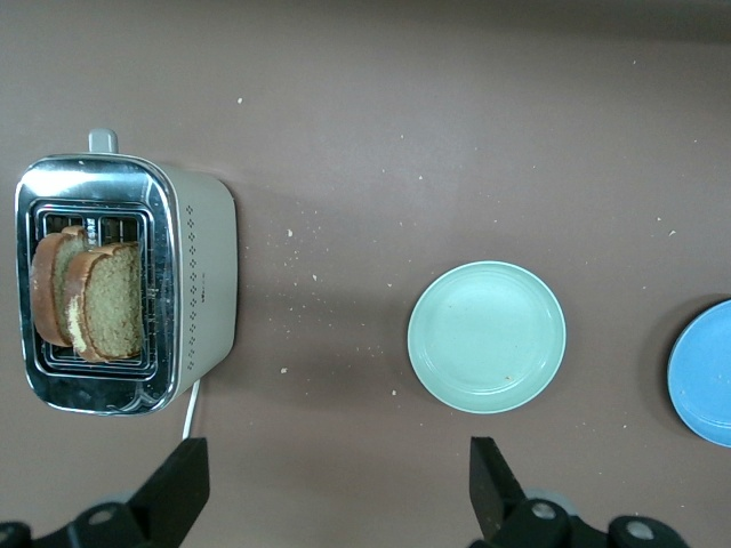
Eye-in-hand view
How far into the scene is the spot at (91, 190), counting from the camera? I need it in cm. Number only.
39.5
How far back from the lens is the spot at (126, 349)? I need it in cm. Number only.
40.6
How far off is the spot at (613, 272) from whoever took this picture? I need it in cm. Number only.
56.3
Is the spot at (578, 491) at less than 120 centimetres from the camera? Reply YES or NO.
YES
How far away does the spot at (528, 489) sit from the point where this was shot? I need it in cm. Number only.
60.7
